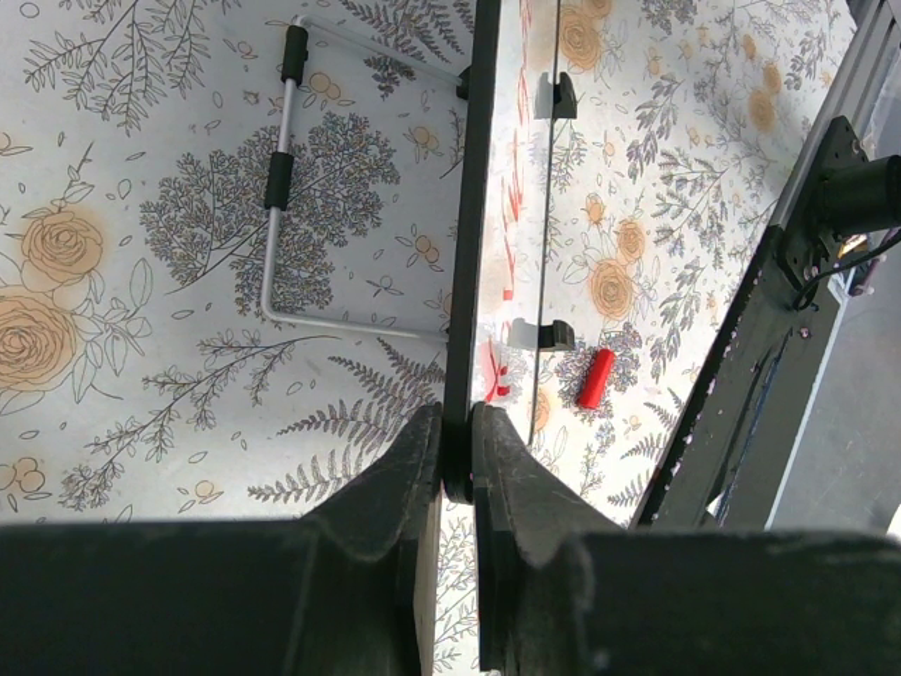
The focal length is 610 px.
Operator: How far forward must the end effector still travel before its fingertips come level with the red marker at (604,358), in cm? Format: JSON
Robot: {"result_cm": 16}
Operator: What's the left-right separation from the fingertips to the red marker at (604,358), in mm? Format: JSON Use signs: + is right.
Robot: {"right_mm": 87}
